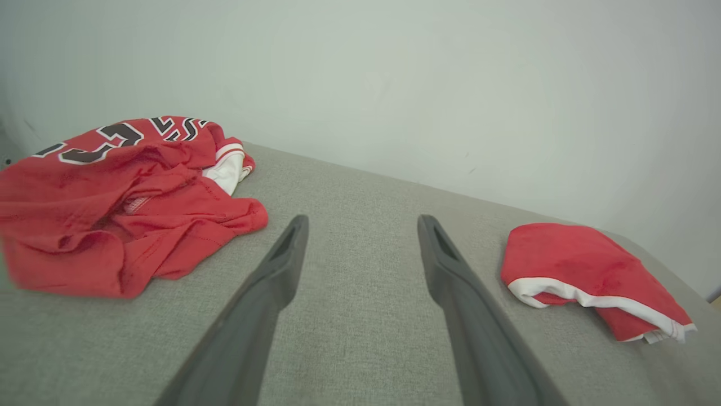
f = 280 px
The camera is separated from the surface at (294,72) by 547mm.
In camera coordinates, the surface at (617,36) has a depth of 529mm.
The estimated depth of the surface at (319,202) from the camera is 343mm.
The surface at (294,72) and the surface at (617,36) are 651mm apart.
A straight line from the surface at (319,202) to the surface at (597,146) would be 698mm long.
